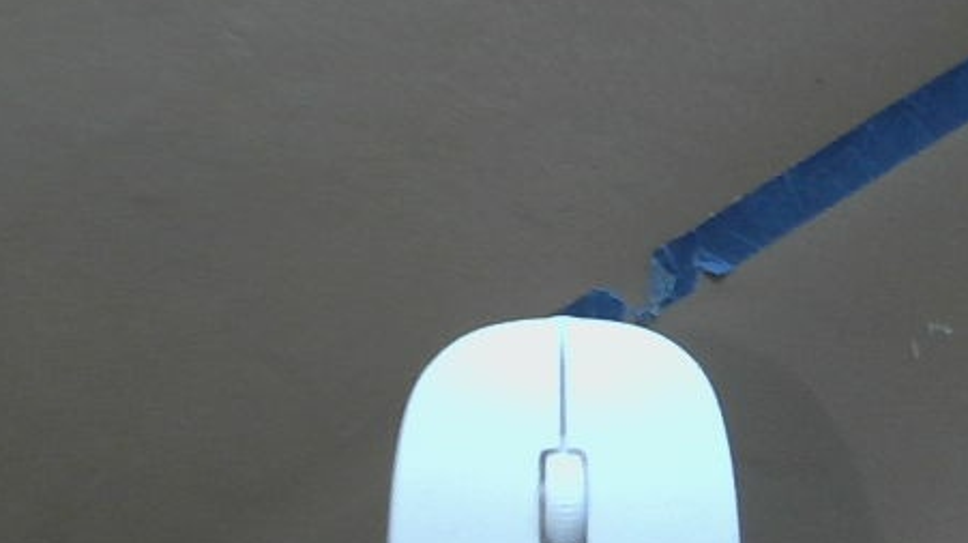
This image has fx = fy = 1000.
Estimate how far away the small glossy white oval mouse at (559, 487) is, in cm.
16.1
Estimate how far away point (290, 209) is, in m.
0.18
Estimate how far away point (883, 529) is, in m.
0.18
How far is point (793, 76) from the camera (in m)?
0.18
